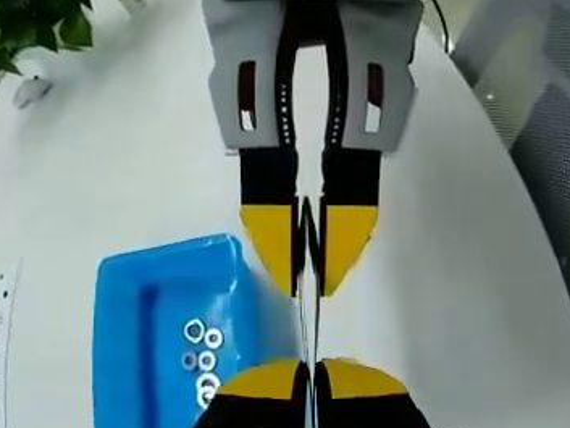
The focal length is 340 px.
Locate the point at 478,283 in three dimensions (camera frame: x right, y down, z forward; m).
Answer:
(0.143, 0.053, 0.220)

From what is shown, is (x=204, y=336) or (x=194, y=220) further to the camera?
(x=194, y=220)

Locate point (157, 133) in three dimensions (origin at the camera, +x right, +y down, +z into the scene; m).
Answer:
(-0.155, -0.096, 0.383)

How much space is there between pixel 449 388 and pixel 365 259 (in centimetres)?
11.6

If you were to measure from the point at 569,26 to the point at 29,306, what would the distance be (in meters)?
0.633

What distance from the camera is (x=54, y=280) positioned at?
31.2 cm

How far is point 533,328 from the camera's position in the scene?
7.52 inches

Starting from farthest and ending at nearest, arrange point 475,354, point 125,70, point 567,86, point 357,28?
point 125,70, point 567,86, point 475,354, point 357,28

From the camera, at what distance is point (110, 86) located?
481mm

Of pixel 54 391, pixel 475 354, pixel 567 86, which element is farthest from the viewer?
pixel 54 391

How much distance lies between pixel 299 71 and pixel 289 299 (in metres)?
0.267

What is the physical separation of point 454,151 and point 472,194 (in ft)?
0.158

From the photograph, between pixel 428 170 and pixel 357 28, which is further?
pixel 428 170

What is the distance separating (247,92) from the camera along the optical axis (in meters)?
0.122

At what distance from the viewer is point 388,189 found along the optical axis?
27.7cm

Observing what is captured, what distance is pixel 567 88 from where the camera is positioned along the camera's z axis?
0.222 meters

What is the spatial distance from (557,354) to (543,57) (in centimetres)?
27.6

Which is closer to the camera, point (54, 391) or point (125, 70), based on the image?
point (54, 391)

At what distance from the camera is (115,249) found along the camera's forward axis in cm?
31.1

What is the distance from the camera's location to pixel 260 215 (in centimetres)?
13.4

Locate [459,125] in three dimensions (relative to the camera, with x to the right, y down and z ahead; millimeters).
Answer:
(169, -86, 292)

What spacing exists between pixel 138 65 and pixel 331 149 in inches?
19.73

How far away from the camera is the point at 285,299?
25.1cm
